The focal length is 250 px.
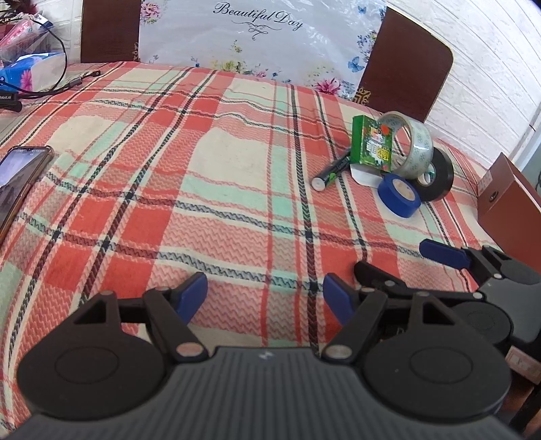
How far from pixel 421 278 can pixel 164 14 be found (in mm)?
581

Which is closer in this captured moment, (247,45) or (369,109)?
(247,45)

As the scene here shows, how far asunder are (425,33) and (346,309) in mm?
584

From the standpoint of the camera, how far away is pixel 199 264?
160 mm

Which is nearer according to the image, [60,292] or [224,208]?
[60,292]

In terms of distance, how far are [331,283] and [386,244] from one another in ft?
0.402

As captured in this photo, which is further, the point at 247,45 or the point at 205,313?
the point at 247,45

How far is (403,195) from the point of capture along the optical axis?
25.5cm

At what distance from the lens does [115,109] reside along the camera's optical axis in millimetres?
263

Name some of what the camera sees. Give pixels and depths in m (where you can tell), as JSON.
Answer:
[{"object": "phone", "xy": [17, 179]}, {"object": "plaid tablecloth", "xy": [210, 176], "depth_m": 0.221}]

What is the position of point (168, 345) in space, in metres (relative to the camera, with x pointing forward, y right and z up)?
(0.060, -0.026, -0.035)

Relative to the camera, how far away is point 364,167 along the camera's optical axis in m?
0.271

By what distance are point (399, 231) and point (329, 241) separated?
9.4 cm

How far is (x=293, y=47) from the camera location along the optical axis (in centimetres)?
40.5

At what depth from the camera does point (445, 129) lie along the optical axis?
0.530 meters

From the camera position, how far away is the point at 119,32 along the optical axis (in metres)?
0.351

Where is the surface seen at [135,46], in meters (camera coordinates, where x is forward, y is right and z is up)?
(0.383, -0.266, 0.356)

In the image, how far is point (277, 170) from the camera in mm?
250
